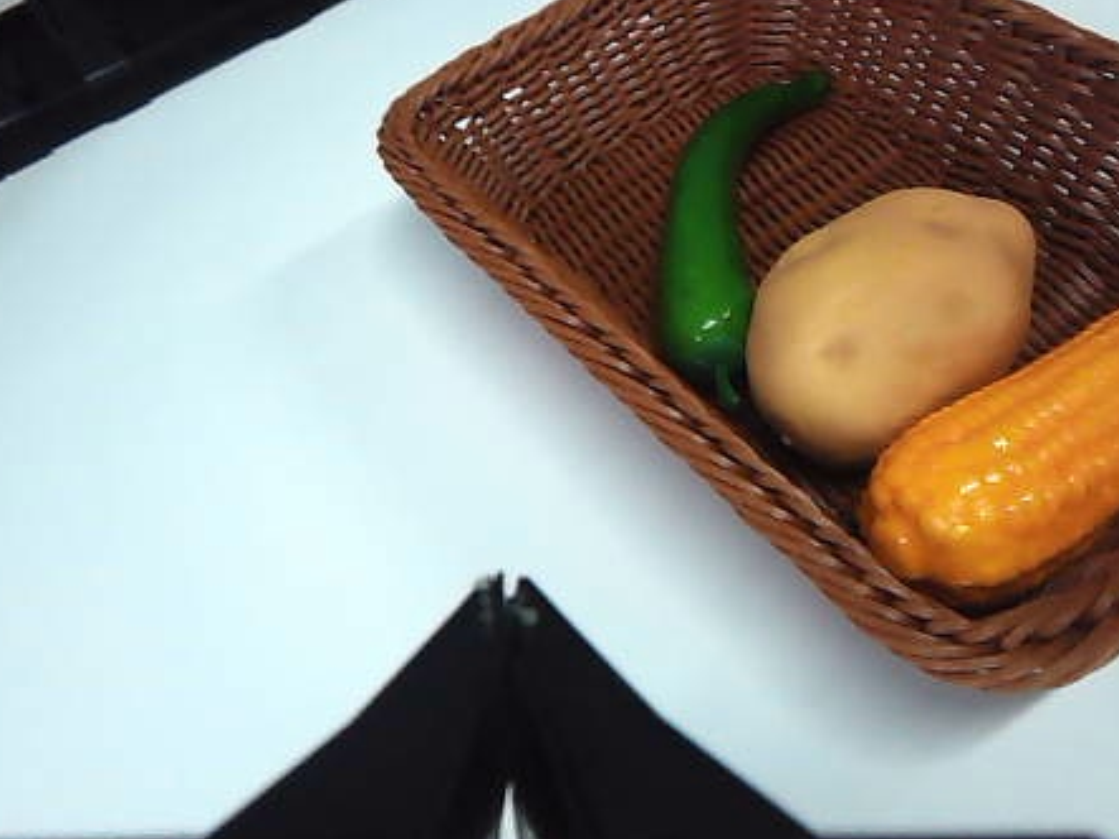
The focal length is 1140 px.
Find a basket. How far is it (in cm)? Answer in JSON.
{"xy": [551, 120], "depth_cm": 43.9}
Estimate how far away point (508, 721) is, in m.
0.112
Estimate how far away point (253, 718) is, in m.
0.348
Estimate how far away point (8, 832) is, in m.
0.341
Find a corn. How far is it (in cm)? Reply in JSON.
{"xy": [1074, 440], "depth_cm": 27.9}
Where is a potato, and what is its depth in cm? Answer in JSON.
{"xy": [890, 314], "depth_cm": 30.1}
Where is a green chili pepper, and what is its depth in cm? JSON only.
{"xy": [713, 233], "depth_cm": 37.2}
